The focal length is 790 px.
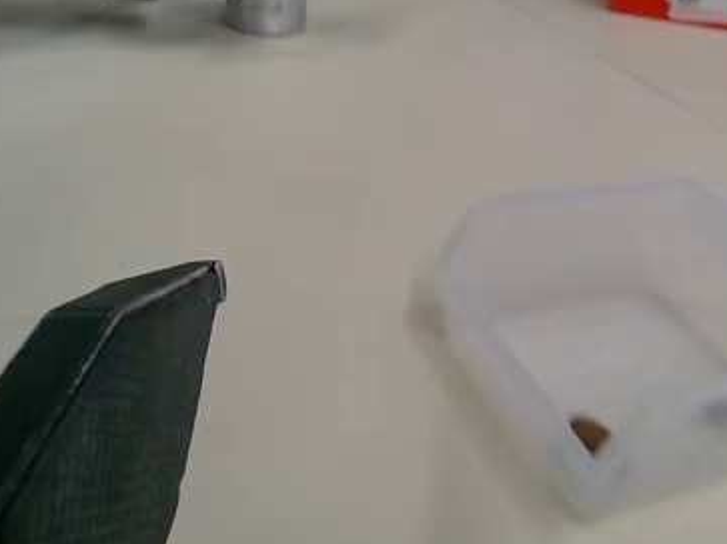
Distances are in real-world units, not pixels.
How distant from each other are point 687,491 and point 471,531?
6.6 cm

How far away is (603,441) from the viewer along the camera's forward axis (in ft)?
0.762

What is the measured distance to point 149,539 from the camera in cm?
8.0

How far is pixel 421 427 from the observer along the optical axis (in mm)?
249

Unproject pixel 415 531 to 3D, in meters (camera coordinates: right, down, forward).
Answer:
(0.015, 0.071, 0.217)

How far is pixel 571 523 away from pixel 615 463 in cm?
2.3

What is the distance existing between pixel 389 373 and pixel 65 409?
20.6 centimetres

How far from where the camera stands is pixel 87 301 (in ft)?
0.257

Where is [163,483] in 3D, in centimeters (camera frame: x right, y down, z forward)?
(-2.0, 2.2, 8.4)

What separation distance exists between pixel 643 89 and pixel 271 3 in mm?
250

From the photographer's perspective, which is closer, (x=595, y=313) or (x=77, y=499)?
(x=77, y=499)

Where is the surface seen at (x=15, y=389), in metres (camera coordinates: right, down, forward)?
(-0.027, 0.009, 0.066)

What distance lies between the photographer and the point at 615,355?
0.912 feet

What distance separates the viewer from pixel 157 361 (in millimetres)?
83

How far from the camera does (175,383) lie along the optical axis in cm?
8.9

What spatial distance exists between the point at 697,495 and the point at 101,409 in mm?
203

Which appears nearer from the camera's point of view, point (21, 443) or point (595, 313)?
point (21, 443)

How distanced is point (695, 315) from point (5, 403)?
0.283 m

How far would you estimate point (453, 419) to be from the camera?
252mm

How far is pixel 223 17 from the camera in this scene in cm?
54.1
